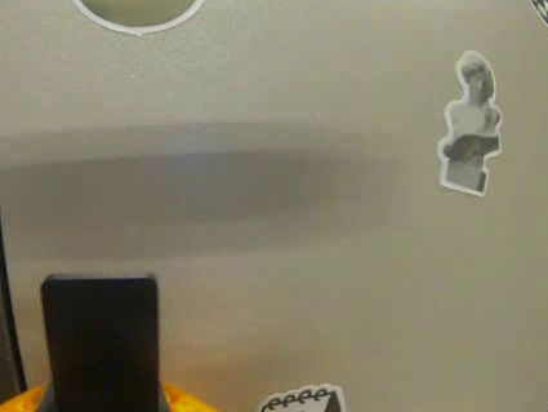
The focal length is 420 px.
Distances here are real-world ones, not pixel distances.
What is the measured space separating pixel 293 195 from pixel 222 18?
0.073m

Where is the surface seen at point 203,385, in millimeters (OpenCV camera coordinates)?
(-22, 77, 143)

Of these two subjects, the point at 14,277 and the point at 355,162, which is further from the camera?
the point at 355,162

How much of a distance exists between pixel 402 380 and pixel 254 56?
0.167 metres

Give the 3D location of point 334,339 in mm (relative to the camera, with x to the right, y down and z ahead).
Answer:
(28, 58, 157)

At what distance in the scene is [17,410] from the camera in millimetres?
92

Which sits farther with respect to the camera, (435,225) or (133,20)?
(435,225)

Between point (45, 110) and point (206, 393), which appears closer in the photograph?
point (45, 110)

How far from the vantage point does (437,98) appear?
160mm

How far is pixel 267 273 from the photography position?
144 millimetres

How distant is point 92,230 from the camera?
0.125 m

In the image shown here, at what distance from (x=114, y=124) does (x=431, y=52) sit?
13.4cm

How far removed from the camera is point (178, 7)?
0.126m

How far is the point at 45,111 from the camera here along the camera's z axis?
11.6 centimetres

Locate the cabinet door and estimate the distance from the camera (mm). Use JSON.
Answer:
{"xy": [297, 167], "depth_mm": 143}

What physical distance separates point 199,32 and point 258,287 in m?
0.101

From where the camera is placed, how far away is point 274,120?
5.48 inches

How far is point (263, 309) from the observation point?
0.146 metres
